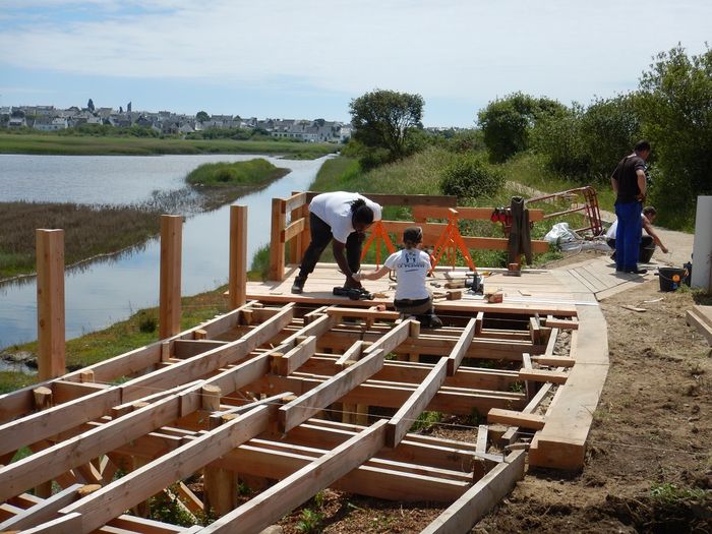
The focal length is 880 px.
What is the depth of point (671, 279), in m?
10.40
